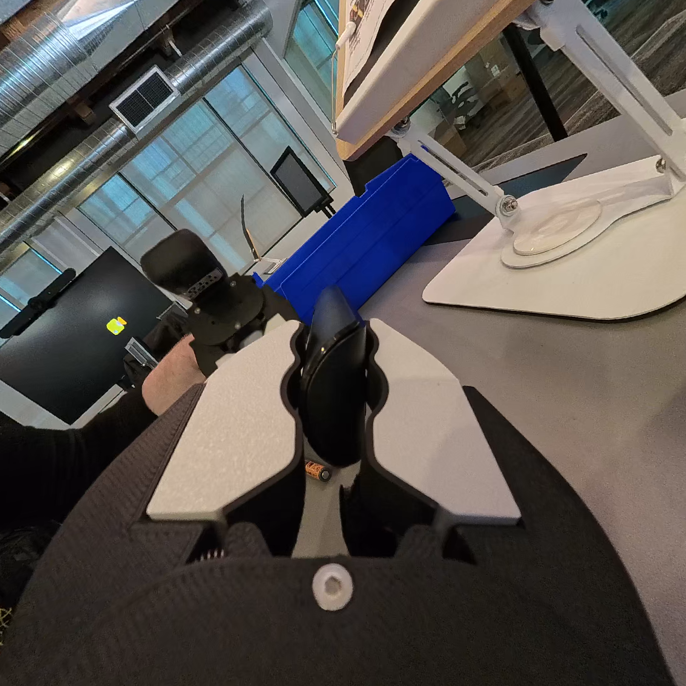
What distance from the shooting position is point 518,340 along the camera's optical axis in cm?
22.7

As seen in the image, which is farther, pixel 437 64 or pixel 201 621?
pixel 437 64

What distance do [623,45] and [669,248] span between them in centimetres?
445.2

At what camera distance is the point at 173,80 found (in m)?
3.82

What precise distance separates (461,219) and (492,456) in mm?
461

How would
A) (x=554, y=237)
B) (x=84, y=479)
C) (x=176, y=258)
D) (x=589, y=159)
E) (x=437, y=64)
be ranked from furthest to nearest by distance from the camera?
(x=84, y=479) → (x=589, y=159) → (x=554, y=237) → (x=176, y=258) → (x=437, y=64)

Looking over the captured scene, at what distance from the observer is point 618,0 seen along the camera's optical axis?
413.0 cm

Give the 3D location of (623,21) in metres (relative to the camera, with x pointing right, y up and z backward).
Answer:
(2.817, 3.229, -3.589)

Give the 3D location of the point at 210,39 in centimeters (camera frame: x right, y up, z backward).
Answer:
(-151.2, 343.0, -389.8)

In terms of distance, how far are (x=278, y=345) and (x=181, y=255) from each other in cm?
16.6

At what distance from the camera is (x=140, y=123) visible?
3745 mm

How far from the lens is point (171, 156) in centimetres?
462.5

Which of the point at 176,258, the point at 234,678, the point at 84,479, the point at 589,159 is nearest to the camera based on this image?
the point at 234,678

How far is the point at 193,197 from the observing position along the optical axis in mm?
4794

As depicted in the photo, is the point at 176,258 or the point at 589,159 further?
the point at 589,159

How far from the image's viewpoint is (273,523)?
0.07m

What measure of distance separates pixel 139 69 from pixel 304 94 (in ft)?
6.33

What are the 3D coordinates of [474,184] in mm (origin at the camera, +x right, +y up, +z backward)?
(124, 149, -330)

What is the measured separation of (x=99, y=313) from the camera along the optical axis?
3.36 m

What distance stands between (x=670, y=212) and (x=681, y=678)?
0.770ft

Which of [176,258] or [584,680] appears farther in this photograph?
[176,258]

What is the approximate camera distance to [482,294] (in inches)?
11.35

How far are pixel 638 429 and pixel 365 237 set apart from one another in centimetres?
38.0
